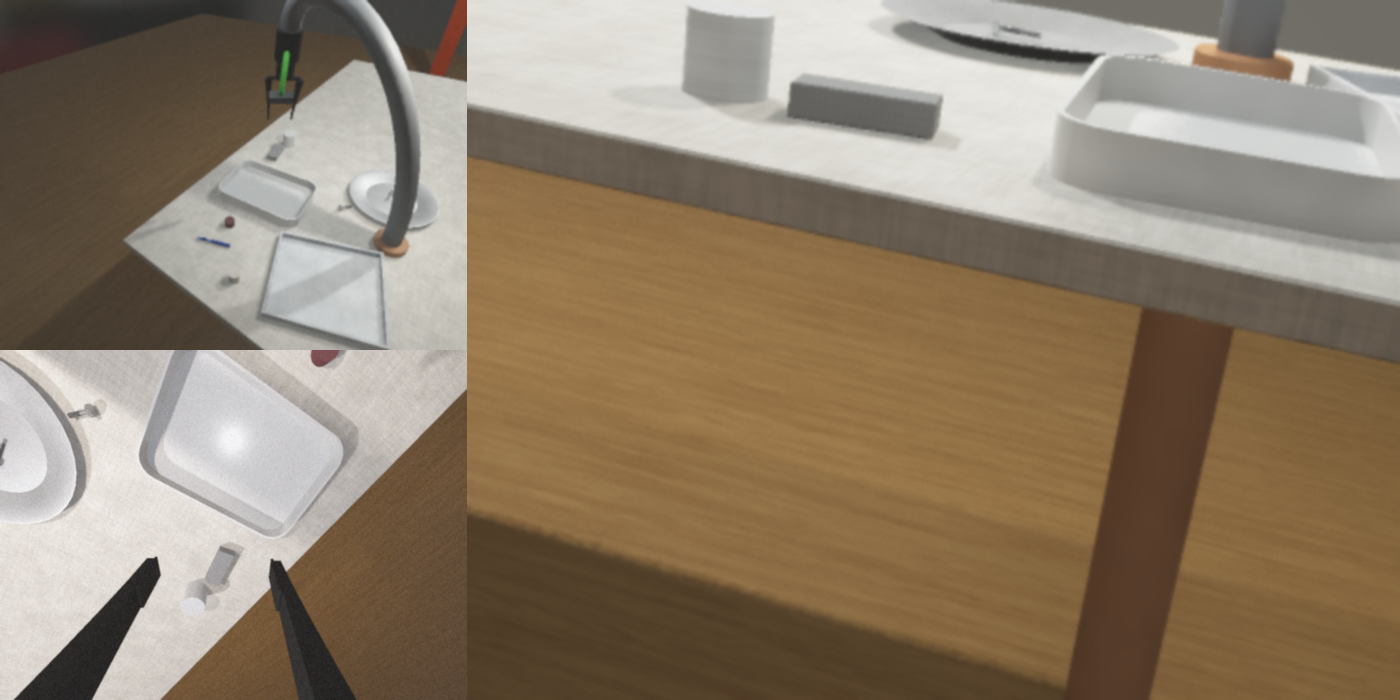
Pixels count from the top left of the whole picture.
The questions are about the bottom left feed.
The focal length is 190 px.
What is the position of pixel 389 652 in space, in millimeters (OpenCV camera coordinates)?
(1459, 1200, 1817)

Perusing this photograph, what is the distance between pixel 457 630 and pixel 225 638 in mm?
2032

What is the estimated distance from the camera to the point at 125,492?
1.193 ft

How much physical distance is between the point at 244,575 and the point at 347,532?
3.550 ft

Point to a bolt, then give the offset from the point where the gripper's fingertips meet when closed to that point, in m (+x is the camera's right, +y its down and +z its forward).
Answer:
(83,412), offset (-0.218, -0.195, 0.188)

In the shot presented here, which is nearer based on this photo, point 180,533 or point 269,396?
point 269,396

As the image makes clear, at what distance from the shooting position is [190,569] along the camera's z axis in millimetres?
442

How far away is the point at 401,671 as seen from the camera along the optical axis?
1.95 meters

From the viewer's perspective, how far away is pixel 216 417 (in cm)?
31.2

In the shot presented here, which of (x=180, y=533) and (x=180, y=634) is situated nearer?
(x=180, y=533)

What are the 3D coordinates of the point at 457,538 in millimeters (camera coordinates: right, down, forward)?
(1502, 90, 1299)

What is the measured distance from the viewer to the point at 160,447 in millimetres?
329

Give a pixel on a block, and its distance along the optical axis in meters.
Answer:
(219, 566), 0.413 meters

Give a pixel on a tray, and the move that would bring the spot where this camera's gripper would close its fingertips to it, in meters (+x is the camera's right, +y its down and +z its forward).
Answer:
(234, 443), offset (0.012, -0.161, 0.220)

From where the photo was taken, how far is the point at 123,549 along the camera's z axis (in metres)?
0.42

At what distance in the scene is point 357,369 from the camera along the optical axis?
291mm

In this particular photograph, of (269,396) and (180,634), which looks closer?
(269,396)

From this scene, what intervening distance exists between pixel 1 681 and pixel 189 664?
60.0 centimetres

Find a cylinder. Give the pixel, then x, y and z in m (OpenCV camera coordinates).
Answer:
(323, 356), at (0.122, -0.230, 0.266)

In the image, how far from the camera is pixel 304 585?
56.92 inches

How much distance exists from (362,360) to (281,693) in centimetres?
275.4
